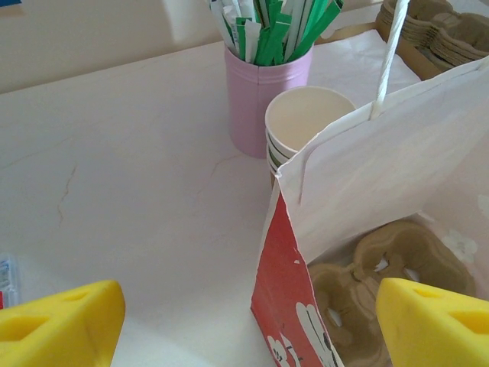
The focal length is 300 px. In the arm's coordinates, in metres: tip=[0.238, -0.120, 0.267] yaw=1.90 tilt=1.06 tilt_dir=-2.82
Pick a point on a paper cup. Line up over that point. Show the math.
Paper cup: at (301, 111)
Where the gripper would land: (250, 362)
Error right in the picture ≈ 0.054 m
Error up in the picture ≈ 0.207 m
Picture right, in the arm's axes = (cos(yaw), sin(yaw)) = (cos(1.90), sin(1.90)) = (-0.323, 0.946)
Picture up, in the arm's axes = (-sin(yaw), cos(yaw)) = (-0.946, -0.323)
Move = error right × picture right + error up × picture up = 0.054 × (-0.323, 0.946) + 0.207 × (-0.946, -0.323) = (-0.213, -0.016) m
Goal = tip + move = (0.238, -0.120) + (-0.213, -0.016) = (0.025, -0.136) m
Length of the move = √((-0.213)² + (-0.016)²) = 0.214 m
Lined up before moving (within 0.02 m)? 0.214 ≥ 0.02, so no
